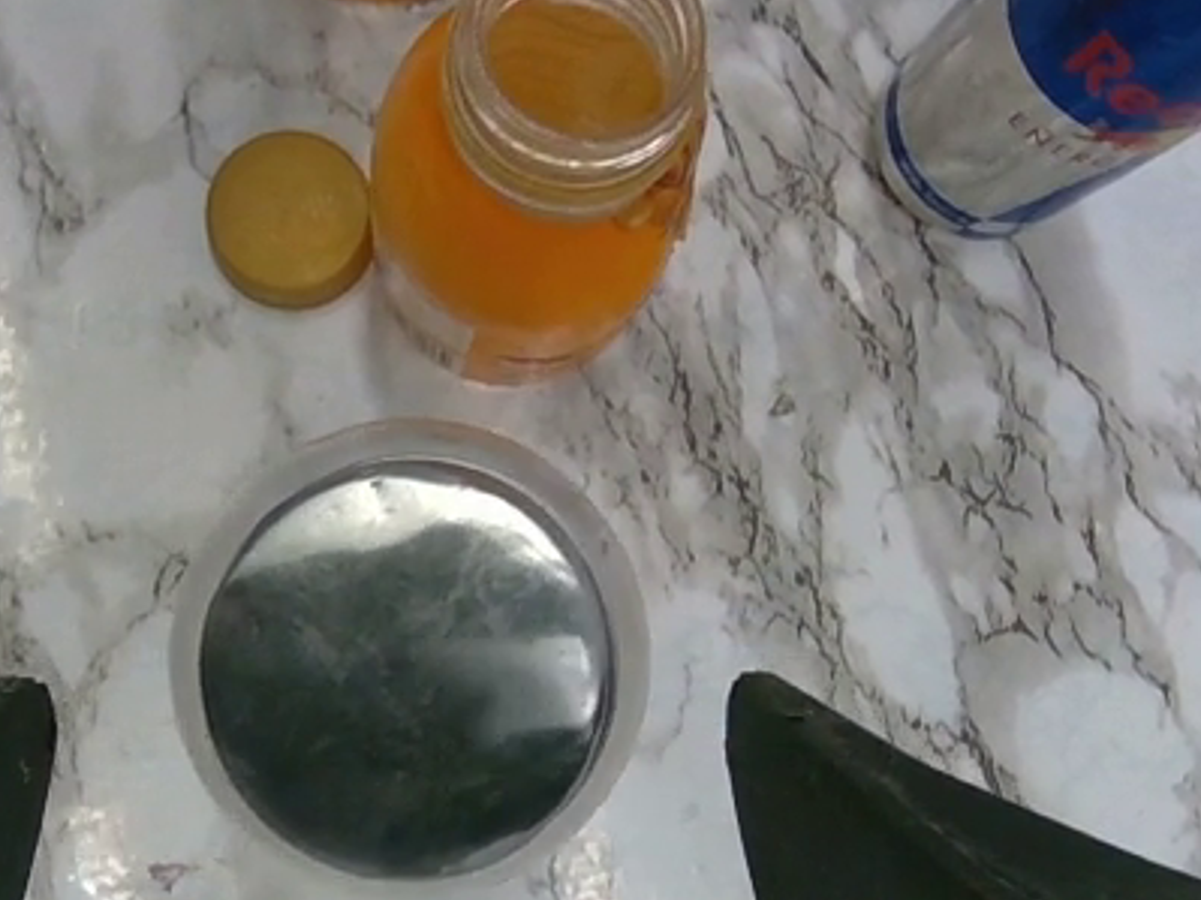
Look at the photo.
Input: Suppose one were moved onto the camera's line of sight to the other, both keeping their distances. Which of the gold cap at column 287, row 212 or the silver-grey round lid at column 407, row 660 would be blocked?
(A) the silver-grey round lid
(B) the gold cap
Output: B
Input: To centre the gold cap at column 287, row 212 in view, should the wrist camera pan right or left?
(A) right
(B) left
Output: B
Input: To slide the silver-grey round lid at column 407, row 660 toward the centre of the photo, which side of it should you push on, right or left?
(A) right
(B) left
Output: B
